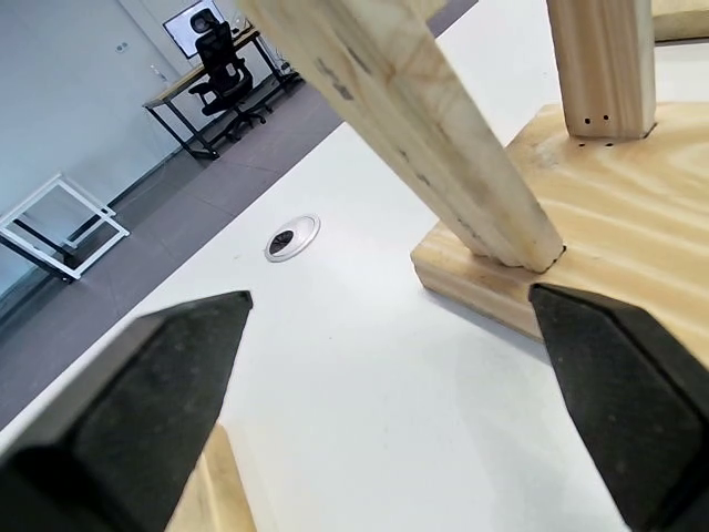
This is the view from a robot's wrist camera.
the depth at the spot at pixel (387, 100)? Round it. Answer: 0.09 meters
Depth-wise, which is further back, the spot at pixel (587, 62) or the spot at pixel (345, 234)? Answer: The spot at pixel (345, 234)
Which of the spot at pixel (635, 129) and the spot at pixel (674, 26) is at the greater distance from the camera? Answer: The spot at pixel (674, 26)
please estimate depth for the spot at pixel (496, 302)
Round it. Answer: 0.16 meters
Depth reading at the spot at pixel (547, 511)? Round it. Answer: 0.12 meters
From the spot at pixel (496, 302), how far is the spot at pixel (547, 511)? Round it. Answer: 0.08 meters
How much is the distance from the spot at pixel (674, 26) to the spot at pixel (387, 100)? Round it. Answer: 0.33 meters
